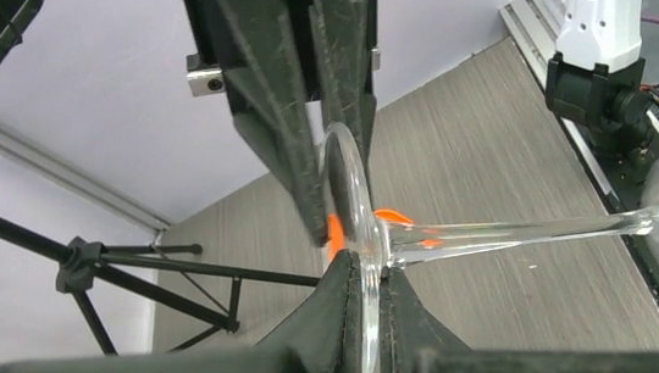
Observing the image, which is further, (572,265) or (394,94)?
(394,94)

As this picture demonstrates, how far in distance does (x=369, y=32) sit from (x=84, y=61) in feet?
2.279

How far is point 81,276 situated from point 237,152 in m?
0.413

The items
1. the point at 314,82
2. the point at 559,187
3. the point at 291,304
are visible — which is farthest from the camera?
the point at 291,304

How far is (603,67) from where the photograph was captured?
45.6 centimetres

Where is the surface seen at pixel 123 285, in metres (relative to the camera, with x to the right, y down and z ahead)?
(-0.236, 0.116, 0.633)

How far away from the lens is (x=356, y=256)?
0.144 metres

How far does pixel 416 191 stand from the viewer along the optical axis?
0.715 metres

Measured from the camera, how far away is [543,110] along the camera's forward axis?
26.04 inches

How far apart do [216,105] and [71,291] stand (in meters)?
0.382

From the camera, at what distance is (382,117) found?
83.2cm

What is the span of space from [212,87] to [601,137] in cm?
46.3

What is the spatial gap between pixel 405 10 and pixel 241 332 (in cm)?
52.9

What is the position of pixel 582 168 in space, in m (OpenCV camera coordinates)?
(0.297, -0.021, 0.589)

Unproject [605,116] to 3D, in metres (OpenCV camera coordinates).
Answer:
(0.269, -0.069, 0.489)

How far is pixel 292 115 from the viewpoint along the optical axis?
0.169 metres

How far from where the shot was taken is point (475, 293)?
59.0 cm

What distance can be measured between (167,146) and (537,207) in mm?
612

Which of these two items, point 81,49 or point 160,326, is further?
point 160,326

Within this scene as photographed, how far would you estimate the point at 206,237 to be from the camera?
935mm

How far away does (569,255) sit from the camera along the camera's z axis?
54.6 centimetres

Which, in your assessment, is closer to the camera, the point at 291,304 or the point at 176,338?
the point at 291,304

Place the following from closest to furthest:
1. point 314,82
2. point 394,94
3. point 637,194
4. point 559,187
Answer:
point 314,82, point 637,194, point 559,187, point 394,94
